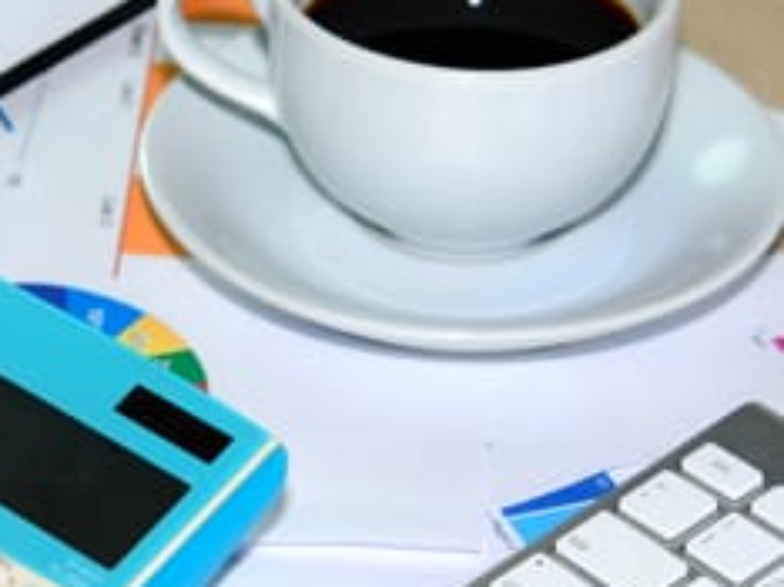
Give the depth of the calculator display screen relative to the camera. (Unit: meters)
Depth: 0.851 metres.
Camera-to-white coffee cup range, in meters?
About 0.891 metres from the camera.
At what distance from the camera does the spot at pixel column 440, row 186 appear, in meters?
Approximately 0.905 metres.
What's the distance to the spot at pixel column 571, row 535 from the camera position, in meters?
0.846 metres or so.
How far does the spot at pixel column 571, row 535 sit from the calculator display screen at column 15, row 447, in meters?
Close to 0.124 metres.
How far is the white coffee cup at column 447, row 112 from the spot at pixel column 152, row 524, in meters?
0.131 metres or so.
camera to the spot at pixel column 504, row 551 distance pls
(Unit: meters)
The camera is 0.864 metres from the spot at pixel column 504, row 551.
